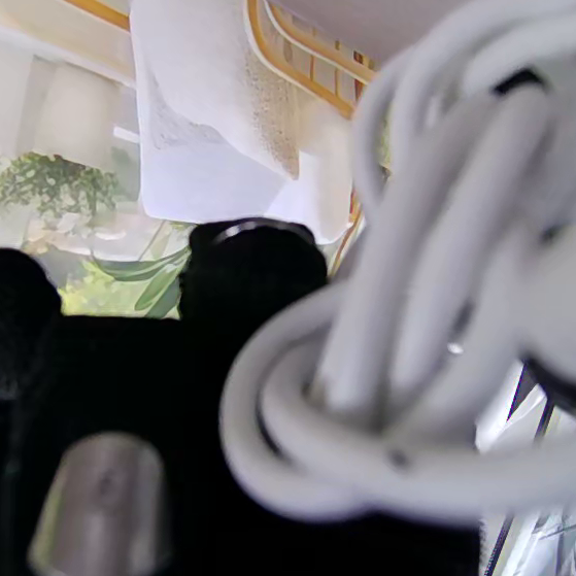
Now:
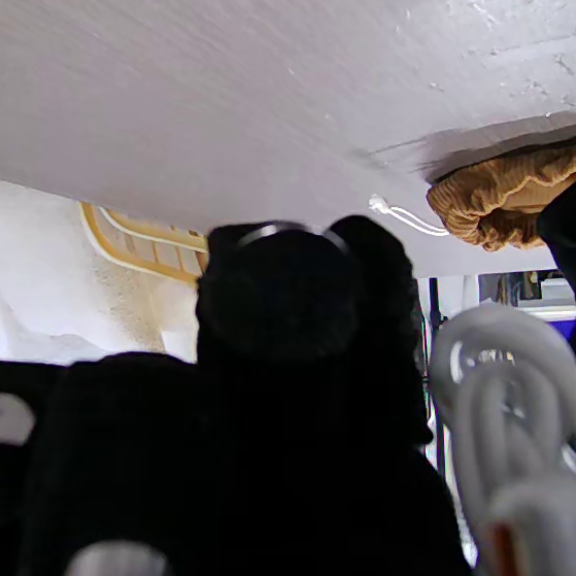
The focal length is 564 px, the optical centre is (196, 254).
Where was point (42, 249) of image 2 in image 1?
[198, 31]
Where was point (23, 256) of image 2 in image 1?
[178, 33]
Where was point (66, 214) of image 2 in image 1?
[228, 1]
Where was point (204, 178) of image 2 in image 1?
out of view
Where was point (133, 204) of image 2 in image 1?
out of view
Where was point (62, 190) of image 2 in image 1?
out of view
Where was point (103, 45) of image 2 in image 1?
out of view
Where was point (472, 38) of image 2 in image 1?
out of view
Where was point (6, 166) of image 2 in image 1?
out of view
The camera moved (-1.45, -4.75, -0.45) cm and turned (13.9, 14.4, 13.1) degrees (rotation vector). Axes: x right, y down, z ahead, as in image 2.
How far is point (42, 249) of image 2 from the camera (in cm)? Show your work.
Same point in image 1: (198, 31)
Lens distortion: small
Without the rotation = (198, 31) rotated by (-13.9, -14.4, -13.1) degrees = (23, 193)
Parallax in y = 193 − 249 = -56 px
Pixels from centre = 193 − 254 = -61 px
Depth = (focal length × move down − pixels from centre × move ahead) / parallax = (564 × (-4.75) − (-61) × (-0.45)) / (-56) = (-2679 − 27.45) / (-56) = -2706.45 / (-56) = 48.3 cm
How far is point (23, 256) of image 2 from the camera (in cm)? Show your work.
Same point in image 1: (178, 33)
Lens distortion: small
Without the rotation = (178, 33) rotated by (-13.9, -14.4, -13.1) degrees = (3, 198)
Parallax in y = 198 − 256 = -58 px
Pixels from centre = 198 − 254 = -56 px
Depth = (focal length × move down − pixels from centre × move ahead) / parallax = (564 × (-4.75) − (-56) × (-0.45)) / (-58) = (-2679 − 25.2) / (-58) = -2704.2 / (-58) = 46.6 cm
